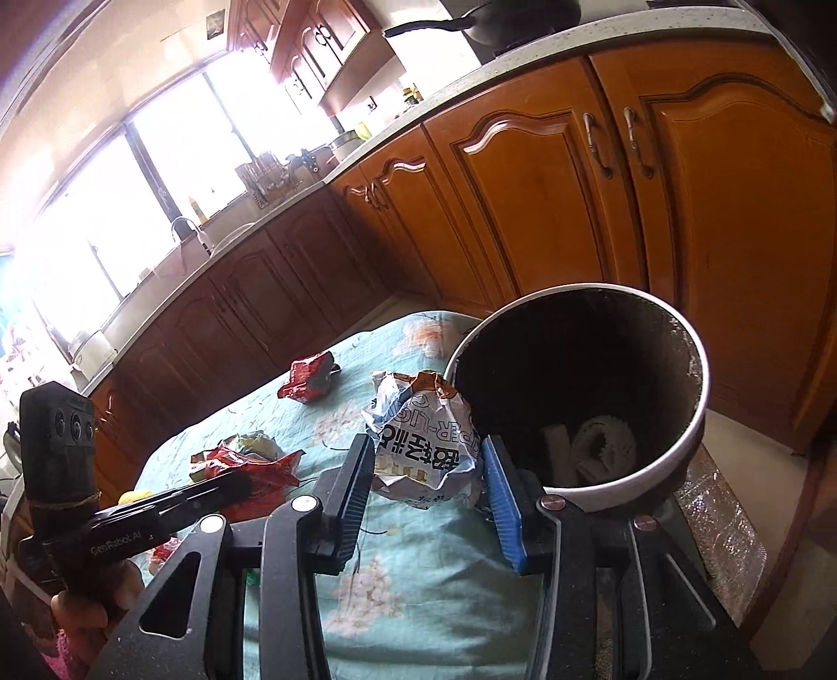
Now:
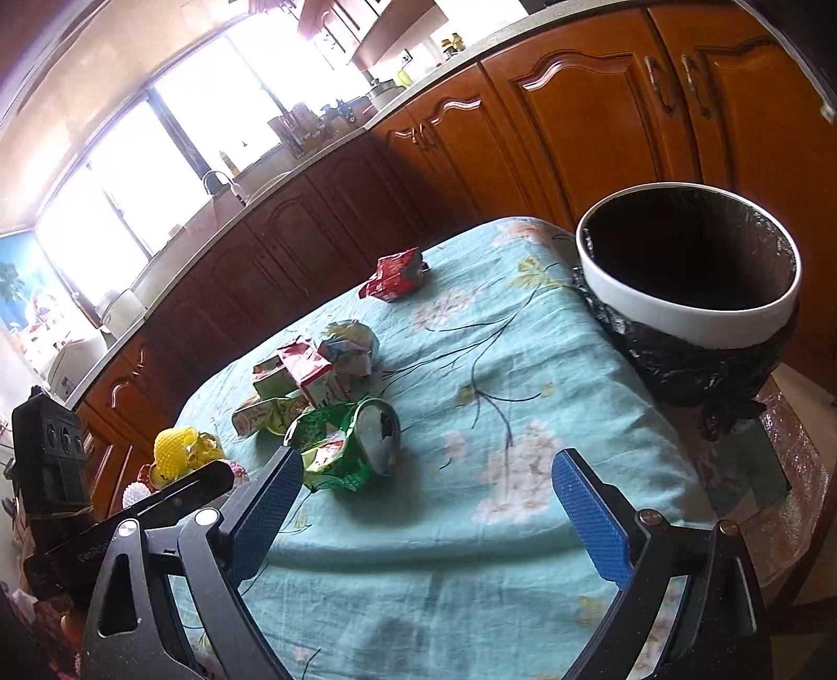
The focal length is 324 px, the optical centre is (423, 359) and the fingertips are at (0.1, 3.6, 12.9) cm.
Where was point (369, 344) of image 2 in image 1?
[273, 456]
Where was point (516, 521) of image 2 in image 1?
[344, 634]
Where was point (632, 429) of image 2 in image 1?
[449, 581]
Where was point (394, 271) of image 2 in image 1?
[302, 379]
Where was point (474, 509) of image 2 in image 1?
[325, 615]
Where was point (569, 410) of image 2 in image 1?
[404, 553]
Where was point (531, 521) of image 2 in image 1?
[352, 637]
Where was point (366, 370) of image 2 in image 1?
[270, 479]
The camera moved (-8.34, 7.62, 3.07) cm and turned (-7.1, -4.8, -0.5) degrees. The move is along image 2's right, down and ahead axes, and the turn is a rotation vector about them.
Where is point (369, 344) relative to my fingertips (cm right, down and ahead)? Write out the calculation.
Same point in image 1: (273, 456)
Lens distortion: too large to triangulate
Depth by eye ≈ 30.0 cm
Right of the camera = (x - centre x) · depth / focal length = (369 - 423) · 30.0 / 324 = -5.0 cm
Down from the camera = (y - centre y) · depth / focal length = (344 - 359) · 30.0 / 324 = -1.4 cm
Offset = (right, down, depth) - fingertips = (-5.0, -1.4, 30.0) - (0.1, 3.6, 12.9) = (-5.1, -5.0, 17.1) cm
Is that point where the fingertips would close? no
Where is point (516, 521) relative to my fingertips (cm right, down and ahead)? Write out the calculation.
Same point in image 1: (344, 634)
Lens distortion: too large to triangulate
Depth by eye ≈ 14.0 cm
Right of the camera ≈ 4.5 cm
Down from the camera ≈ 7.9 cm
Offset = (right, down, depth) - fingertips = (4.5, 7.9, 14.0) - (0.1, 3.6, 12.9) = (4.4, 4.3, 1.1) cm
Is that point where the fingertips would close? no
